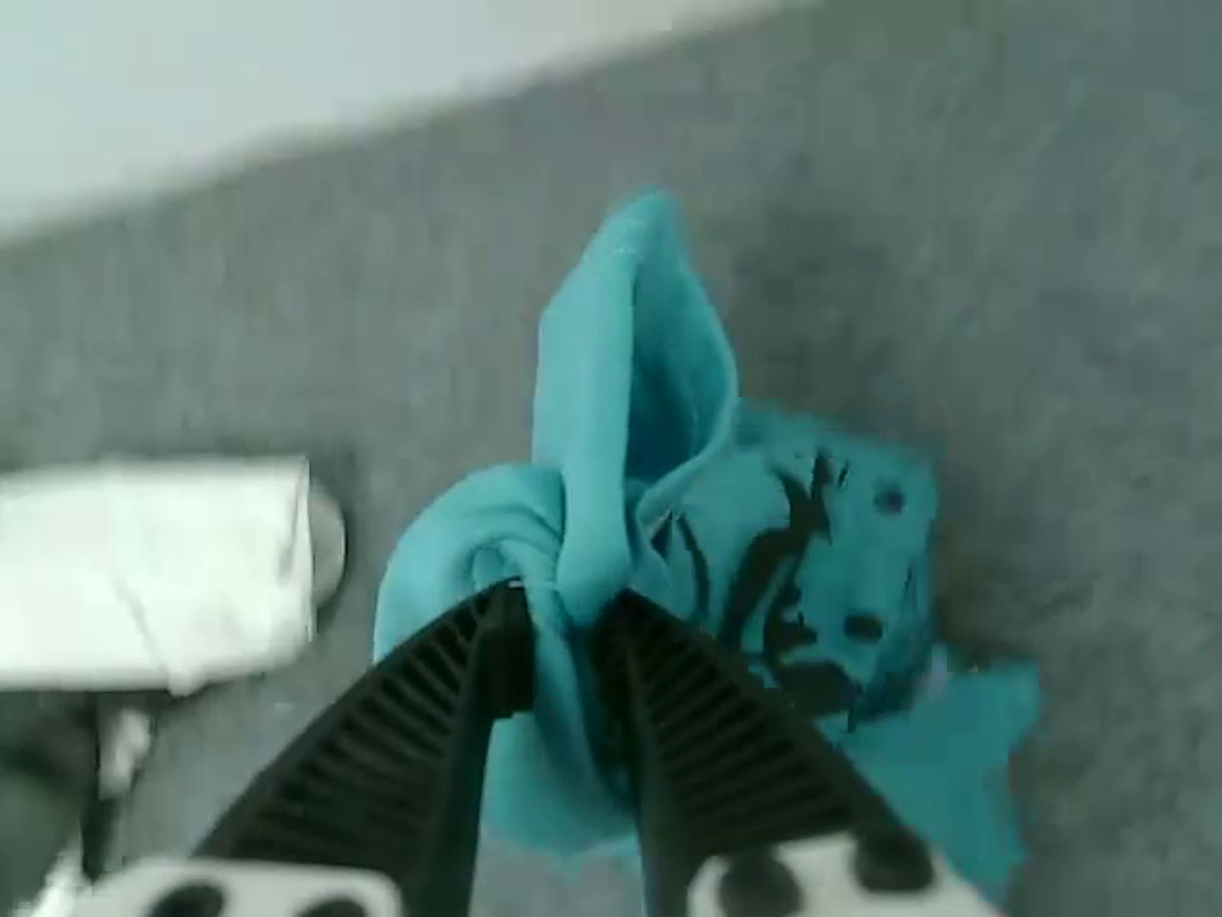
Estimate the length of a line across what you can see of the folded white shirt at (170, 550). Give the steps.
Physical size: about 8.4 cm
Edge pixels: (169, 462), (174, 695)
Size in pixels = sqrt((174 - 169)^2 + (695 - 462)^2) = 233 px
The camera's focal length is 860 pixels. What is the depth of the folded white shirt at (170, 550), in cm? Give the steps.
Depth = focal length * physical size / size in pixels = 860 * 8.4 / 233 = 31.0 cm
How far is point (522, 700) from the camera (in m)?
0.12
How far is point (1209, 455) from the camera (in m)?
0.30
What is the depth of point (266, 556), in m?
0.30
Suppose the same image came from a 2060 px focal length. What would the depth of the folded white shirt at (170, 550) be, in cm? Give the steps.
Depth = focal length * physical size / size in pixels = 2060 * 8.4 / 233 = 74.3 cm
